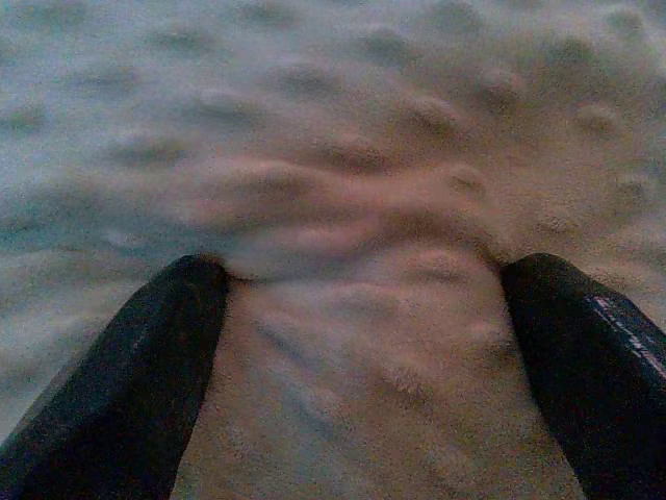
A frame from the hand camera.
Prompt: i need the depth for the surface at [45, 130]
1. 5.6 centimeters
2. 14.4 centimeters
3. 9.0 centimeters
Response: 3.

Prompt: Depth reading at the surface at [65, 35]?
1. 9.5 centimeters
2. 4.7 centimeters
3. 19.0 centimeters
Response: 1.

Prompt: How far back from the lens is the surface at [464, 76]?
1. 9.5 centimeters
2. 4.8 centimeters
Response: 1.

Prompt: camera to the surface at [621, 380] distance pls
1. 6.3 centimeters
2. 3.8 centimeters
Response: 1.

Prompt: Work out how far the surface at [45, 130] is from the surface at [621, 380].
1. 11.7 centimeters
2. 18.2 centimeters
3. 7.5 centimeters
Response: 1.

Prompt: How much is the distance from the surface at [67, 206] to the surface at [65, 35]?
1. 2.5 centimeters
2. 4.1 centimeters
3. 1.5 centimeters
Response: 2.

